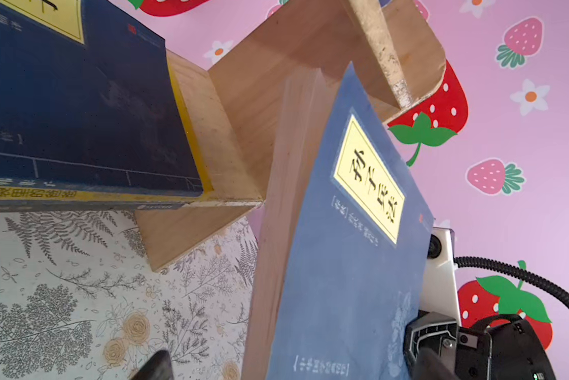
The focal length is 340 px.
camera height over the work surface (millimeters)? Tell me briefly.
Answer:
It's 408 millimetres up.
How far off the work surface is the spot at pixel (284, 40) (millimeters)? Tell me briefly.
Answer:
Its height is 334 millimetres.
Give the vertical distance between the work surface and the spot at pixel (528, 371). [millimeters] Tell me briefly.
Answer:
It's 398 millimetres up.
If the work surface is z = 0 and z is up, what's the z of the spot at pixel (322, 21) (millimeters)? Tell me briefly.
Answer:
Its height is 388 millimetres.
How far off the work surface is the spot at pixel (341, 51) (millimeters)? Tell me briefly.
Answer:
Its height is 390 millimetres.
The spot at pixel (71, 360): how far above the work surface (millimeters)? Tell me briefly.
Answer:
Its height is 0 millimetres.
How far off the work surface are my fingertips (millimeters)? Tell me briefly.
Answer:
The tips are 353 millimetres up.
